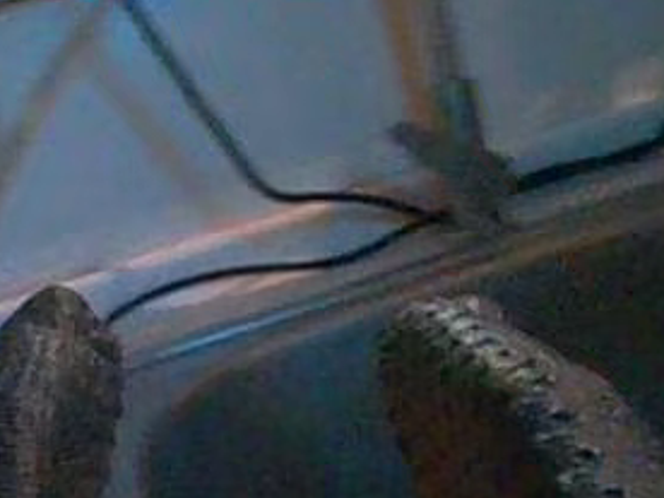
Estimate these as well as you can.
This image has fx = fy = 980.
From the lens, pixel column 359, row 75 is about 59 cm away.
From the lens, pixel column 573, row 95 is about 64 cm away.
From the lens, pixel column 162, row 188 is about 57 cm away.
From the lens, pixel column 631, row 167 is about 63 cm away.
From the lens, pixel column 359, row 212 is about 60 cm away.
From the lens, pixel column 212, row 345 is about 51 cm away.
